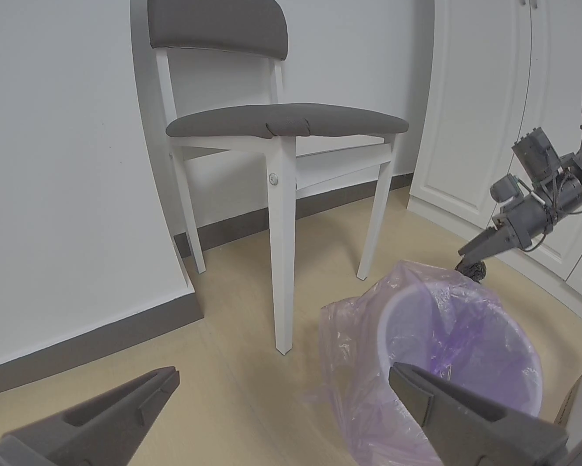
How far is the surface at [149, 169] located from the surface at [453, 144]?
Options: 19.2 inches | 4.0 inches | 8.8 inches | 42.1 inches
42.1 inches
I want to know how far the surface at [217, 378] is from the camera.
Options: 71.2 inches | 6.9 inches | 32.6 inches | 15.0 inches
15.0 inches
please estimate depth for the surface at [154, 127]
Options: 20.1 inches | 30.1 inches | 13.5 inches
20.1 inches
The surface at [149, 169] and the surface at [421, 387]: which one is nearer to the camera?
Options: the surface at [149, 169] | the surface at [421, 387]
the surface at [421, 387]
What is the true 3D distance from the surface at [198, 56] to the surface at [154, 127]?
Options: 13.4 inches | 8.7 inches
8.7 inches
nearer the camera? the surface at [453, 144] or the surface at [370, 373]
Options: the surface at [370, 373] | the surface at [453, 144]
the surface at [370, 373]
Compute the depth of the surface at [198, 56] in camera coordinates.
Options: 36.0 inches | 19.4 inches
19.4 inches
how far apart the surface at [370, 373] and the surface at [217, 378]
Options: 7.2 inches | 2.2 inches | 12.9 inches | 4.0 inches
12.9 inches
